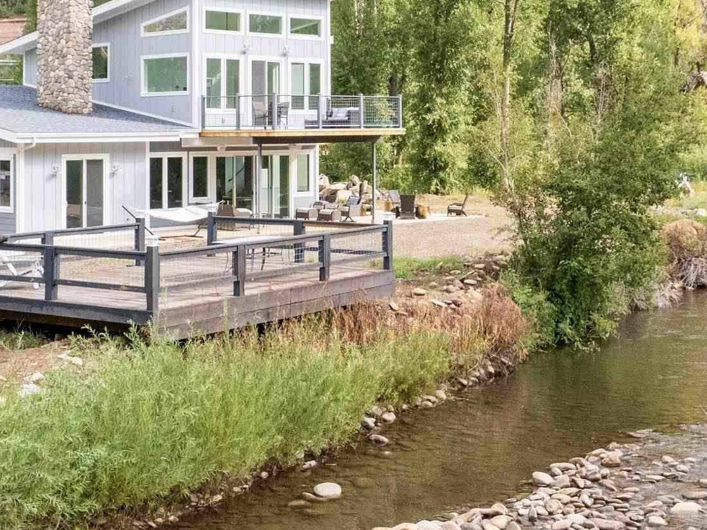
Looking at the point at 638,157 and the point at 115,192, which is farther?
the point at 115,192

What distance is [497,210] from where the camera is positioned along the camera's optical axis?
33.5 meters

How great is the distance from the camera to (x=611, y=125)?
19.3 m

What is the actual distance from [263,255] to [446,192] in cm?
1877

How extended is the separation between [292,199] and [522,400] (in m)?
14.1

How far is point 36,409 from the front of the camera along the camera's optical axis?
10.7m

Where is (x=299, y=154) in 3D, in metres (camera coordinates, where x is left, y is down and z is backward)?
(1.41, -2.95, -29.44)

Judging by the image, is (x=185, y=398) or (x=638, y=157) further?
(x=638, y=157)

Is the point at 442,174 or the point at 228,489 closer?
the point at 228,489

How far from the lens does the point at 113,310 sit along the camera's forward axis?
559 inches

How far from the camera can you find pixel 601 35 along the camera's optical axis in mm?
32321

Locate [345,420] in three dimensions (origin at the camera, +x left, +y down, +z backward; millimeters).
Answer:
(80, 1785, -13521)

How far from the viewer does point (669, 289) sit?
2388cm

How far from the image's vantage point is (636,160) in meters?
18.5

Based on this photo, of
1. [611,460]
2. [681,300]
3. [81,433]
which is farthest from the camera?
[681,300]

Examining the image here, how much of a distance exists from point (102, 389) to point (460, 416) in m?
5.84

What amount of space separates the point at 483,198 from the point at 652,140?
59.7ft

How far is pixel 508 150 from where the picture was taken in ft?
94.5

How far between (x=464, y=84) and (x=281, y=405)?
2123 cm

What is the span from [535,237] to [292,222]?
4.29m

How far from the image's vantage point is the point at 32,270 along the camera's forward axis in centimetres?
1676

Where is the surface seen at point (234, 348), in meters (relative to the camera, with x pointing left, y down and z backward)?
(1.37, 0.92, -13.26)

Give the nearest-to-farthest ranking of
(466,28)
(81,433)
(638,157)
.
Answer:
(81,433)
(638,157)
(466,28)
